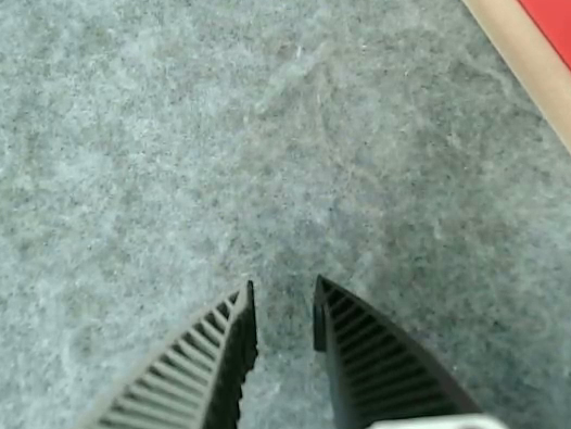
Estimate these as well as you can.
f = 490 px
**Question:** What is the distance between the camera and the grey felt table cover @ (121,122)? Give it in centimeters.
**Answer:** It's about 14.8 cm away.

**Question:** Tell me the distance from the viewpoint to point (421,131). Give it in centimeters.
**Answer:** The depth is 14.1 cm.

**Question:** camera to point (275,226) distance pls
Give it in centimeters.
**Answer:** Estimated at 14.0 cm.

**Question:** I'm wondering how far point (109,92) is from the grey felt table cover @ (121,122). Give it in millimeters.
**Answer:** That's roughly 10 mm.

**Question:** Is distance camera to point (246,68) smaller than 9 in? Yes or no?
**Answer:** yes

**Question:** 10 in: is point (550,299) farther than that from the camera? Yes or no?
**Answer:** no

